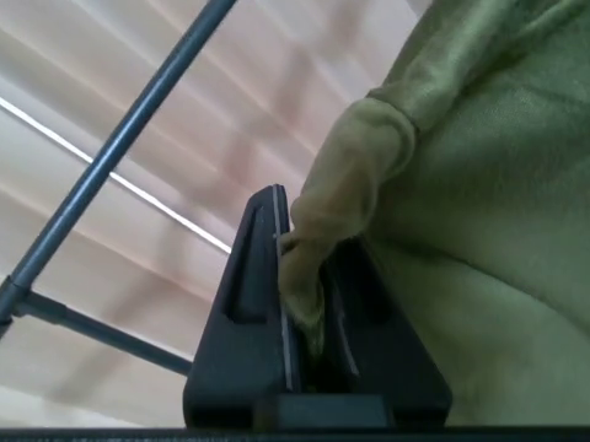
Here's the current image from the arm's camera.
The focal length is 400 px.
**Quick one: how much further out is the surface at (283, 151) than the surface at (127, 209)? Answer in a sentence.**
My estimate is 12.5 cm.

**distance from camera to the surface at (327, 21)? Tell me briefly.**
73.4 cm, roughly.

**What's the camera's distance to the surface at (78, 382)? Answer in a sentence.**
I'd estimate 68.2 cm.

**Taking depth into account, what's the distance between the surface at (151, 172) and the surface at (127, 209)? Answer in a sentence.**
They're about 7.5 cm apart.

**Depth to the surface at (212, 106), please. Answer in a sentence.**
Its depth is about 67.0 cm.

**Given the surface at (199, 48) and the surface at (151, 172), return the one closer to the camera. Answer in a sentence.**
The surface at (199, 48) is the nearer one.

